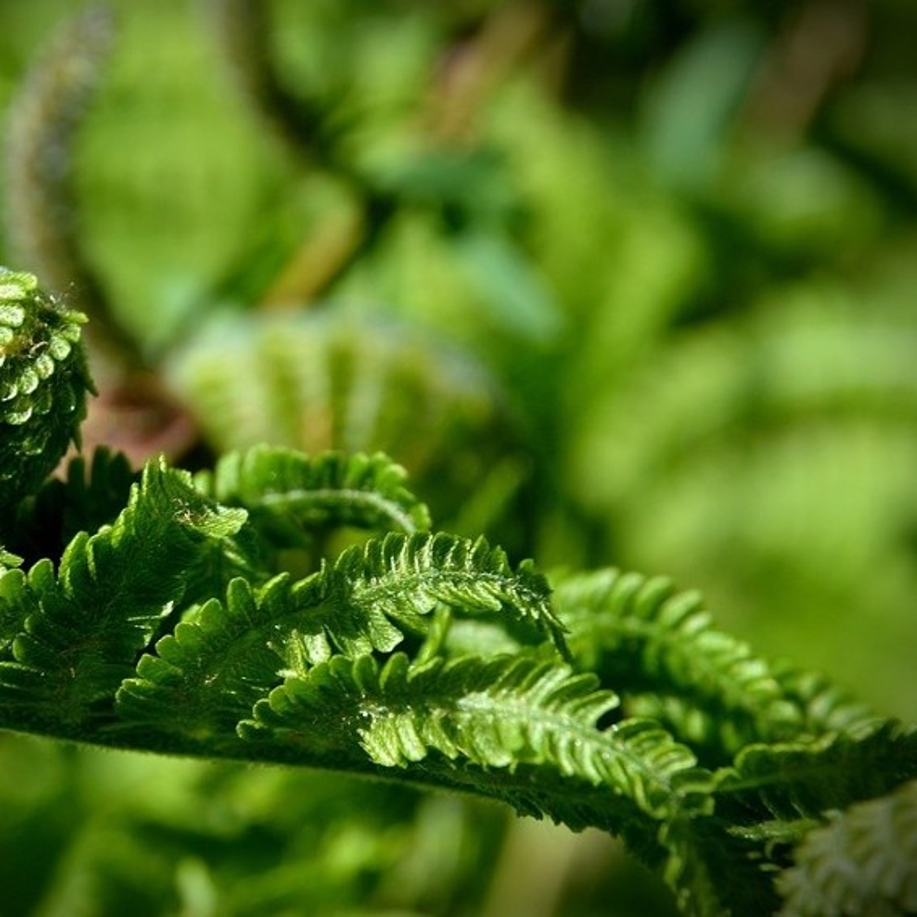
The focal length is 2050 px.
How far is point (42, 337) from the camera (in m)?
0.145
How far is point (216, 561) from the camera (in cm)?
15.3
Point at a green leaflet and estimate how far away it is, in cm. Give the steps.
Pixel: (324, 624)
Edge pixels: (120, 692), (525, 566)
Apparent span = √((525 − 120)² + (692 − 566)²) = 424 px
Physical span ≈ 3.0 cm
Depth = focal length × physical span / apparent span = 2050 × 3.0 / 424 = 14.5 cm
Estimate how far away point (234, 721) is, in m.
0.152
